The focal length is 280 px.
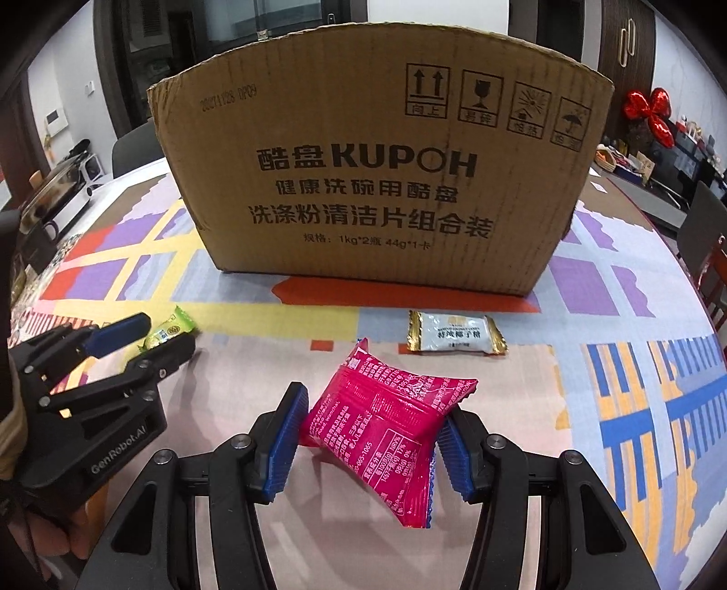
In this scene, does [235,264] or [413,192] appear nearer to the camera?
[413,192]

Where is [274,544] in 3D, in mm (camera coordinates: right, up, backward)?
(-44, -111, -93)

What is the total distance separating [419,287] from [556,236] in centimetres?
9.4

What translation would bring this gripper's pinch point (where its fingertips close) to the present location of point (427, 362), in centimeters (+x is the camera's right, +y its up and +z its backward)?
(3.2, 0.9, -2.2)

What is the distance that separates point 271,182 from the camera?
0.418ft

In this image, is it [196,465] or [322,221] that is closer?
[196,465]

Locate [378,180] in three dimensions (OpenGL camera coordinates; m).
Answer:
(0.005, 0.062, -0.122)

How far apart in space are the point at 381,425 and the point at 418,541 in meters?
0.069

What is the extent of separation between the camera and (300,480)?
11.5 centimetres

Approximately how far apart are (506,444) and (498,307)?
118mm

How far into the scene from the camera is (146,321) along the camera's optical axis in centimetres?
15.2

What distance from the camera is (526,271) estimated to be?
15.2cm

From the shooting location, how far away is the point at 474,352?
0.502 ft

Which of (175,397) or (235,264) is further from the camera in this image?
(235,264)

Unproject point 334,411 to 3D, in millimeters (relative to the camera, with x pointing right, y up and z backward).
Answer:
(-12, -37, -98)

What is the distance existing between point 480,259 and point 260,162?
13.1 cm

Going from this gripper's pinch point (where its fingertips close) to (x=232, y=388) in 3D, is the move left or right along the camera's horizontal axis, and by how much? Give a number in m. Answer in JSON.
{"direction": "left", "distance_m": 0.079}

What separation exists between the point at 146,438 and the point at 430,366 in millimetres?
145

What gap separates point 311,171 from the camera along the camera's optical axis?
0.398 ft

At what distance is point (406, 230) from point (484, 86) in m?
0.086

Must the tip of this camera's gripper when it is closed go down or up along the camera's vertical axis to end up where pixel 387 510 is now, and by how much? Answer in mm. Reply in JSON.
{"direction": "down", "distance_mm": 55}

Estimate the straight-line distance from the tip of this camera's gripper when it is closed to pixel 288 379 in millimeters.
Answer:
49

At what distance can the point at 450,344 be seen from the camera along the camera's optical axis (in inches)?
5.86

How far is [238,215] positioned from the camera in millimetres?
148

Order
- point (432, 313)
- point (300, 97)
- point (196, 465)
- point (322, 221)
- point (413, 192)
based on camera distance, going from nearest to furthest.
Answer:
point (196, 465) < point (300, 97) < point (413, 192) < point (322, 221) < point (432, 313)

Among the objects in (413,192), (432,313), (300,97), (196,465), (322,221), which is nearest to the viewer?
(196,465)

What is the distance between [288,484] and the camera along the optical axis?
11.3cm
